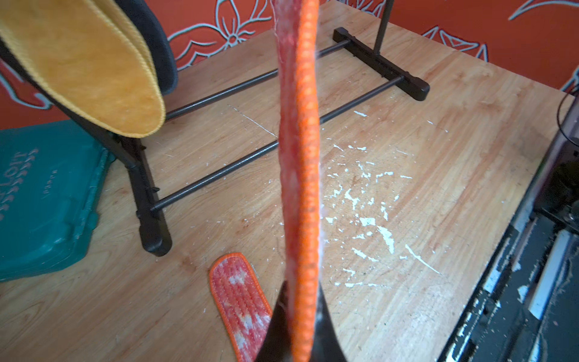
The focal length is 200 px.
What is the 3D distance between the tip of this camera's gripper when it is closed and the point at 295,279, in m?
0.040

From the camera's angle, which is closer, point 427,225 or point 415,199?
point 427,225

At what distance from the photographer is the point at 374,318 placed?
0.247m

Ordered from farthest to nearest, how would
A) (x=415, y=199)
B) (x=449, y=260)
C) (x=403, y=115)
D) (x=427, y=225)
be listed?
(x=403, y=115) → (x=415, y=199) → (x=427, y=225) → (x=449, y=260)

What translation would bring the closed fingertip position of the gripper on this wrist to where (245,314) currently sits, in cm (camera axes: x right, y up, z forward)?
(-5.9, -11.0, 15.5)

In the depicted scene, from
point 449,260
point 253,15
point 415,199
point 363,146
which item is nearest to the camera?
point 449,260

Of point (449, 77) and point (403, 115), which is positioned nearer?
point (403, 115)

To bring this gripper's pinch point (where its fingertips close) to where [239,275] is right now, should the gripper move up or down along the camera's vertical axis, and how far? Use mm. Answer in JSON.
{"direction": "down", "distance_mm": 74}

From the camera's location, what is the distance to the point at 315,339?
61mm

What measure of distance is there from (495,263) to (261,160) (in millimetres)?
373

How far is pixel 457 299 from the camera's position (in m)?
0.256

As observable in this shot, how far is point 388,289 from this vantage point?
0.861 feet

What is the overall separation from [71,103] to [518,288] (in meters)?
0.529

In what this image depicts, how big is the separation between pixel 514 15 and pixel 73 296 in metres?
0.985

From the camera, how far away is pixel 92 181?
31.7 cm

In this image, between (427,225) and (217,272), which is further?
(427,225)

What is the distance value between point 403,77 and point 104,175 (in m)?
0.615

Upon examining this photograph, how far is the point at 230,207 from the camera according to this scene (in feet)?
1.073

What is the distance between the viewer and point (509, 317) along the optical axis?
9.69 inches

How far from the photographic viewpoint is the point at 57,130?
342 millimetres

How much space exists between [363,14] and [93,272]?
34.66 inches

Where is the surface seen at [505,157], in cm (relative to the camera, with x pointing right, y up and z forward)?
(38.1, 2.9, 36.3)

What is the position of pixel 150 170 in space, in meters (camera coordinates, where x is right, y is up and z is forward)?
(-0.256, 0.008, 0.366)

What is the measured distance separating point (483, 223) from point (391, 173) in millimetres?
144

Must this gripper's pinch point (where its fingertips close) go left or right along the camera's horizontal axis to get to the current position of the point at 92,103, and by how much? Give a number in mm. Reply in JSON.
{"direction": "left", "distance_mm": 185}

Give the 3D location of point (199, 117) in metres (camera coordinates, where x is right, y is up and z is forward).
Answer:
(-0.200, 0.115, 0.433)

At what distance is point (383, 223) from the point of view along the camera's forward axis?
1.009 feet
